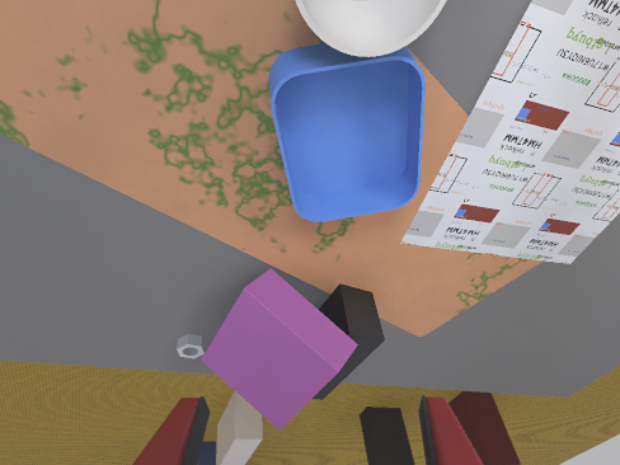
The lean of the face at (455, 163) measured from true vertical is 90 degrees.
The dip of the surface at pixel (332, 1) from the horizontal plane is 49 degrees.
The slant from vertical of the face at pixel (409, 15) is 20 degrees.
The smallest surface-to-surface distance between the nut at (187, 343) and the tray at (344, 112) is 0.22m.
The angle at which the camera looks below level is 47 degrees.
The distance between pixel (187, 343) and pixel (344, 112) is 0.29m.
